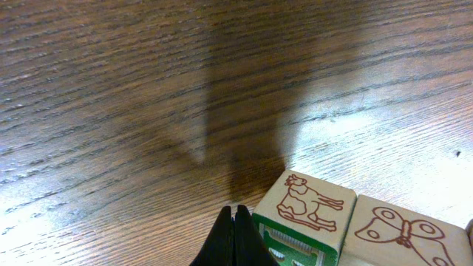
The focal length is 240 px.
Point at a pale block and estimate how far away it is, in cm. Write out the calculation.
Position in the image: (303, 210)
Edge pixels: (255, 208), (343, 234)
Span in the image = sqrt((343 - 255)**2 + (234 - 208)**2) = 92 px
Physical span ~ 2.9 cm
Depth = focal length * physical span / span in the image = 240 * 2.9 / 92 = 7.6 cm
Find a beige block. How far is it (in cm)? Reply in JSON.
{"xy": [396, 237], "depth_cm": 7.6}
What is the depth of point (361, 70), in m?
0.098
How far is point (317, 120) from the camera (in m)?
0.101
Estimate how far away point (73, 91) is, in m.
0.065
